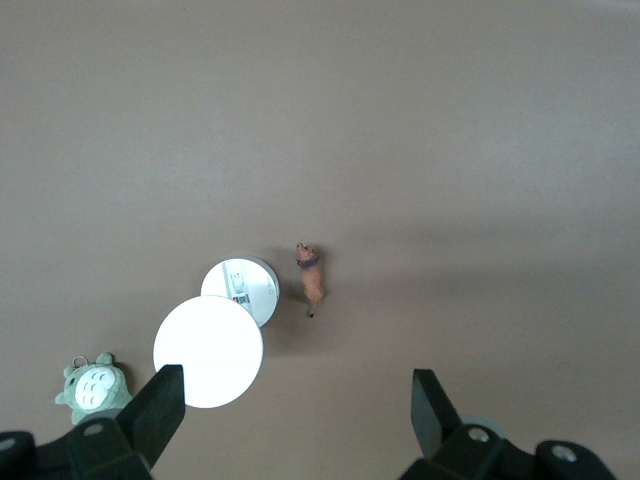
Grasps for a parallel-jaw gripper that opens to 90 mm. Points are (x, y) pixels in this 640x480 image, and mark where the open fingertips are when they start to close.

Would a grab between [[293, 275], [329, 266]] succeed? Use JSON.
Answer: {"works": true}

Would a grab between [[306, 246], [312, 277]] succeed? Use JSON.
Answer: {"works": false, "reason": "too_narrow"}

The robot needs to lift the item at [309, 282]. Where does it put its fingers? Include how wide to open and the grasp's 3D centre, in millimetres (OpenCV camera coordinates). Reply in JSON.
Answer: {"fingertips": [[295, 274], [327, 266]], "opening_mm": 51, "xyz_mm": [-18, 40, 590]}

